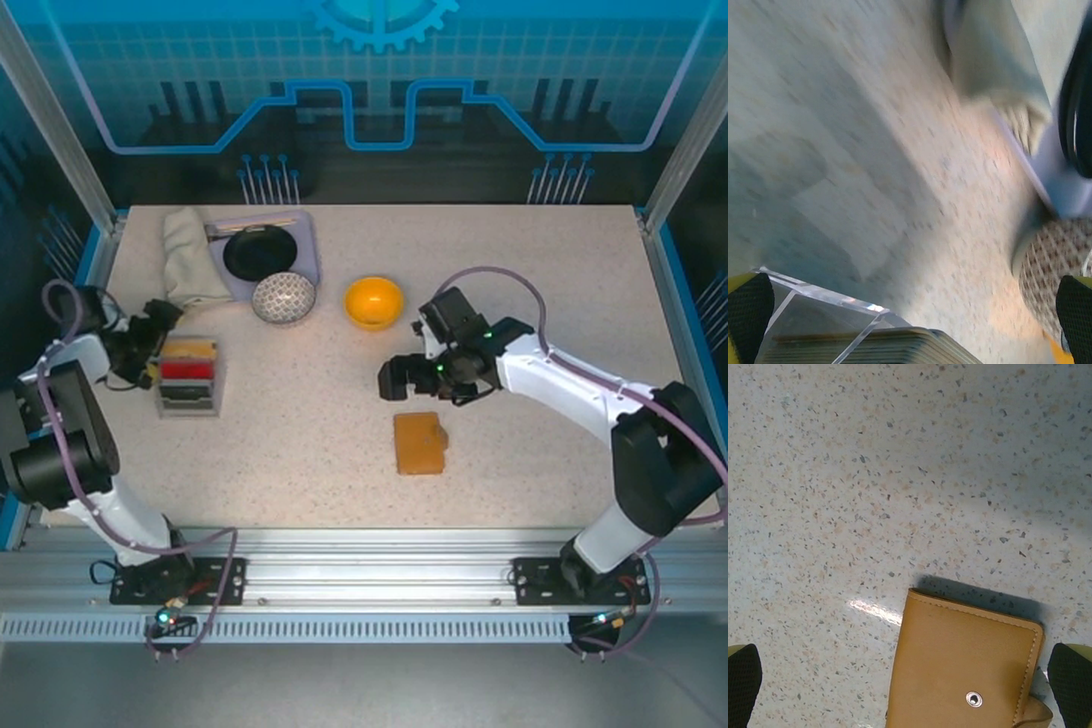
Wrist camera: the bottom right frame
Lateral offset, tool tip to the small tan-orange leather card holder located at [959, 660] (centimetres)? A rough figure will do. Right by 3 cm
